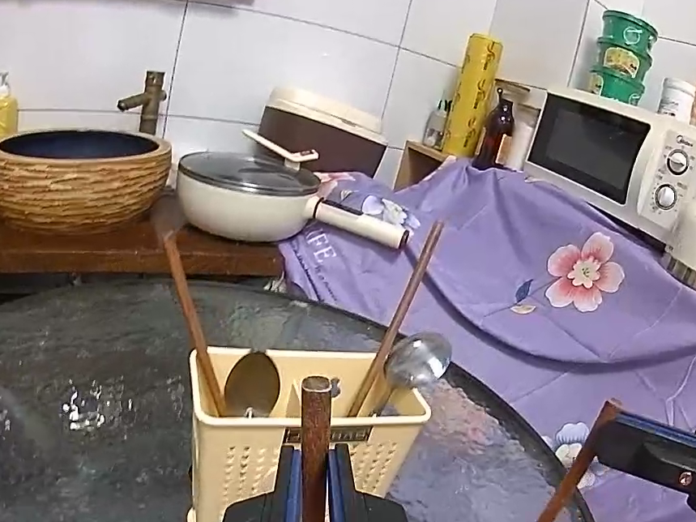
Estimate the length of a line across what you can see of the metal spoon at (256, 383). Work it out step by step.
Real span: about 3.6 cm
Endpoints: (225, 383), (279, 383)
Apparent span = 279 - 225 = 54 px
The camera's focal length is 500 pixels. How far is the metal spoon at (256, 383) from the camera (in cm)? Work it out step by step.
Depth = focal length * real span / apparent span = 500 * 3.6 / 54 = 33.3 cm
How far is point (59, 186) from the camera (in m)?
0.719
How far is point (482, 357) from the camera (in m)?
0.852
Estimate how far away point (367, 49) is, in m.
1.198
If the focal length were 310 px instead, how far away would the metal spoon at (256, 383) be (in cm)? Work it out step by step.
Depth = focal length * real span / apparent span = 310 * 3.6 / 54 = 20.7 cm
